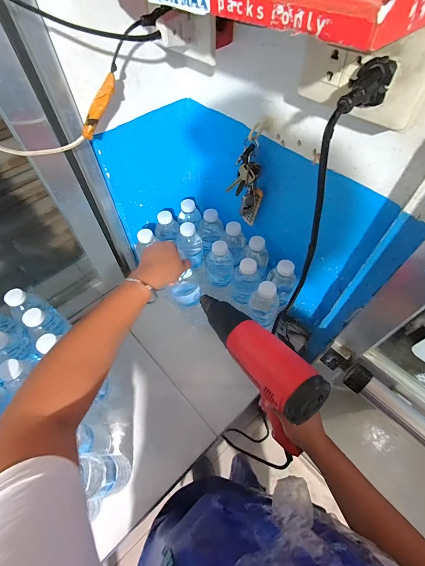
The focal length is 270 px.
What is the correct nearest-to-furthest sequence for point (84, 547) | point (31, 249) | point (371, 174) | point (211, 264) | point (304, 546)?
point (84, 547)
point (304, 546)
point (371, 174)
point (211, 264)
point (31, 249)

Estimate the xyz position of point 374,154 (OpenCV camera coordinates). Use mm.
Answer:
(191, -151, 320)

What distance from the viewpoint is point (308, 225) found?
464 millimetres

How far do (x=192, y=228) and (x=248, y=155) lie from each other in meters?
0.198

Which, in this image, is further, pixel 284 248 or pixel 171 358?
pixel 171 358

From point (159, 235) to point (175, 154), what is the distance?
17.6 centimetres

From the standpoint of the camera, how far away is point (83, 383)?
29.9 cm

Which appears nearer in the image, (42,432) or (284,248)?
(42,432)

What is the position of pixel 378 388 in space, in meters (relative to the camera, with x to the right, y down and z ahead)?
(0.252, 0.160, 0.413)

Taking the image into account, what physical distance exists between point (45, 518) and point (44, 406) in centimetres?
9.7

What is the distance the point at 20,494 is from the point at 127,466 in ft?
1.189

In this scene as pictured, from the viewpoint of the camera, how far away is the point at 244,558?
23.9cm

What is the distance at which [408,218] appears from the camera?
0.305 metres

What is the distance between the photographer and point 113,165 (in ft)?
1.580

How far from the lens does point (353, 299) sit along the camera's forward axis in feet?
1.462

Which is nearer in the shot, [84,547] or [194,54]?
[84,547]

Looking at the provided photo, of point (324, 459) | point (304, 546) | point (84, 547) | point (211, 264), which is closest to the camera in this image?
point (84, 547)

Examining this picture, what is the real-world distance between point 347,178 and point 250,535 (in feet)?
1.381

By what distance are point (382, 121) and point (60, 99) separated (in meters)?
0.412

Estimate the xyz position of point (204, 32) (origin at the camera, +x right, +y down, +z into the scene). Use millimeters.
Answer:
(-10, -304, 331)

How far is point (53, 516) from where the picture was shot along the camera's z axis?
19.2 cm

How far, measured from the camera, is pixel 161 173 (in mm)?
576

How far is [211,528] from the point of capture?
0.950 feet
